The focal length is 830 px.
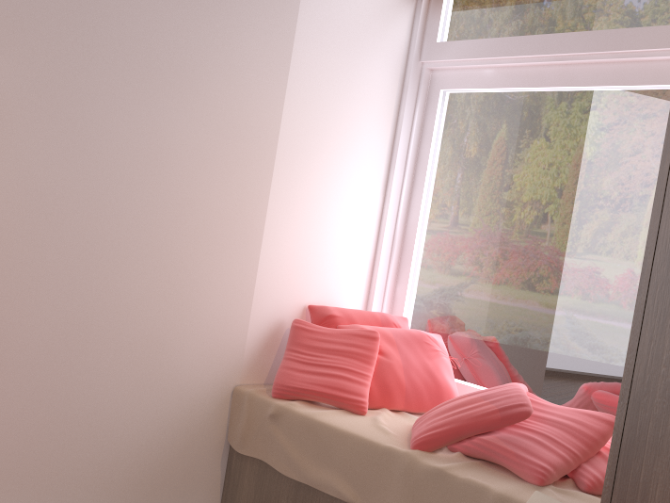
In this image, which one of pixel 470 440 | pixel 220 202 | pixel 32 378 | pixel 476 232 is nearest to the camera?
pixel 470 440

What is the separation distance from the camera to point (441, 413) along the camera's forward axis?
2.53 m

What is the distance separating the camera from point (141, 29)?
8.84 ft

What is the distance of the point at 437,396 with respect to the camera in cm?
300

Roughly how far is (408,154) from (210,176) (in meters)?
0.93

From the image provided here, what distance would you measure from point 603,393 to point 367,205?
1.15 metres

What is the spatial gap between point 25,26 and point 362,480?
1.71 metres

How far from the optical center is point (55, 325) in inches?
104

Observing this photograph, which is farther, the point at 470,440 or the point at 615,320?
the point at 615,320

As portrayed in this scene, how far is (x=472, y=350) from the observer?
10.4 feet

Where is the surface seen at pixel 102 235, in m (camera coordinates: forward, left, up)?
(2.70, 0.76, 0.05)

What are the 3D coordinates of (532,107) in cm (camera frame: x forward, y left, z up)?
(310, -72, 53)

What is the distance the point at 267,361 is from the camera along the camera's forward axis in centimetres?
309

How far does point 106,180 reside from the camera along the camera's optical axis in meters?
2.69

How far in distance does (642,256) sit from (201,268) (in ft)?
4.82

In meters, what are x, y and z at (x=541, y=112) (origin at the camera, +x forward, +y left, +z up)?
(3.07, -0.75, 0.50)

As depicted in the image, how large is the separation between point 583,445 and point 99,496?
1576 millimetres

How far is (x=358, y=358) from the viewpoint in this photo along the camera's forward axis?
2.95 meters

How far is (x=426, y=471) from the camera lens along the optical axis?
235 cm

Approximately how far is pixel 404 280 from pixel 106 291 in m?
1.25

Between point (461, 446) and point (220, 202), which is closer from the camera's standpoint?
point (461, 446)

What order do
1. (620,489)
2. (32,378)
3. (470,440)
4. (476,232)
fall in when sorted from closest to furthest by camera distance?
(620,489) → (470,440) → (32,378) → (476,232)
